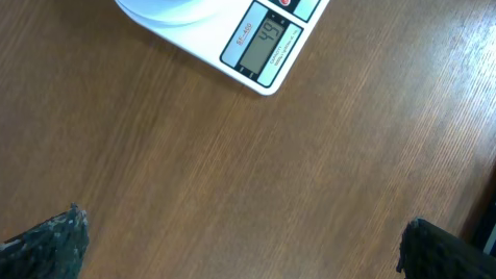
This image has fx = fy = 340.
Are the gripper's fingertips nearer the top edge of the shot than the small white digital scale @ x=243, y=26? no
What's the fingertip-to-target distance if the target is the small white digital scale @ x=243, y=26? about 10 inches
